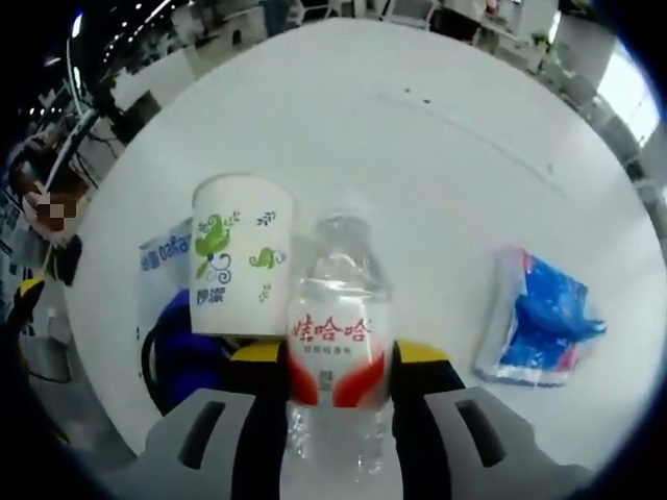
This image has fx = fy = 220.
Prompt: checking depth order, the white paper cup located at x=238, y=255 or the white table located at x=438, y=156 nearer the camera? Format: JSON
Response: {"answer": "white paper cup"}

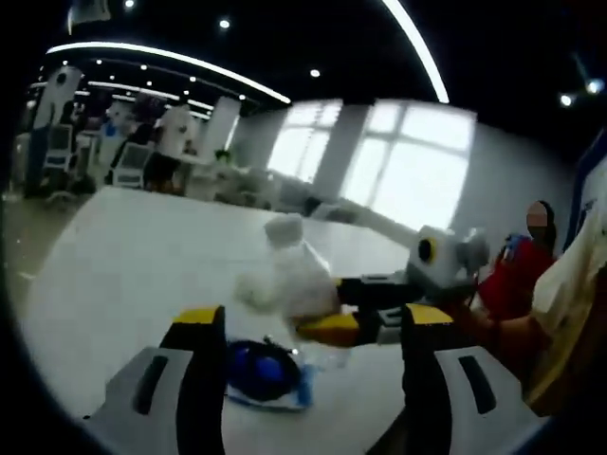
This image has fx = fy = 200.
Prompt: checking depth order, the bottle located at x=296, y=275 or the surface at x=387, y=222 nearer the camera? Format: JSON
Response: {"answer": "bottle located at x=296, y=275"}

